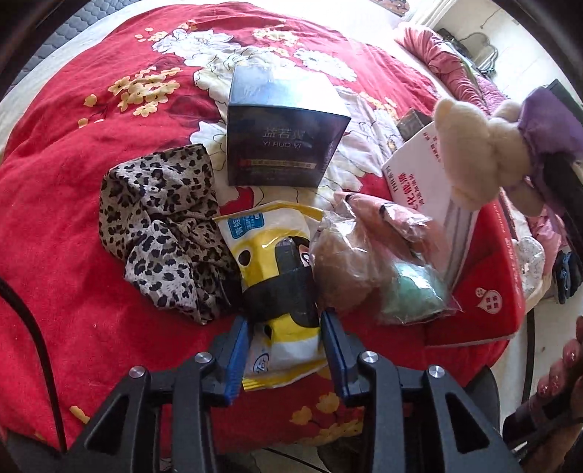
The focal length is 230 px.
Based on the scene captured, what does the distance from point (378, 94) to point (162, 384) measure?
16.10 inches

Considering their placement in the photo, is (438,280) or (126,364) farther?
(438,280)

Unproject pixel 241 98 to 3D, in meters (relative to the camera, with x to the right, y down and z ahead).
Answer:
(-0.028, -0.080, 0.112)

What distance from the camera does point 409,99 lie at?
33.1 cm

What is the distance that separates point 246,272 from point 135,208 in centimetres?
7.5

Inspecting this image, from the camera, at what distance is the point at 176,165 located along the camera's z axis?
12.6cm

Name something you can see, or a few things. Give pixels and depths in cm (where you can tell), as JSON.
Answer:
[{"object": "yellow packet", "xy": [280, 252], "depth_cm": 10.4}, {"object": "dark box", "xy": [283, 145], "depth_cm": 13.9}, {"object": "crumpled leopard-print cloth", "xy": [161, 226], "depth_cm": 11.2}, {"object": "clear bag", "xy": [380, 263]}]

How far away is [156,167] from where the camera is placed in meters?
0.120

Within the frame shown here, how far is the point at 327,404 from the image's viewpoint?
4.62 inches

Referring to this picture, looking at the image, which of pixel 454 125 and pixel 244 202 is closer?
pixel 454 125

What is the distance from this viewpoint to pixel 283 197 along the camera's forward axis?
0.556ft

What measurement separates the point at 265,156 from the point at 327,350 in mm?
122

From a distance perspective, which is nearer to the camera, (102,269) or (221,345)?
(221,345)

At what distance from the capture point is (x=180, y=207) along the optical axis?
0.125 m

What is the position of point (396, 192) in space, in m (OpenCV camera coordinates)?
(0.096, -0.041, 0.191)

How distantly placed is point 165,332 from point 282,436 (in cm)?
10.2

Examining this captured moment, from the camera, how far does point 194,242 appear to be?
12.1cm

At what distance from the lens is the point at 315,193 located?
0.585 ft
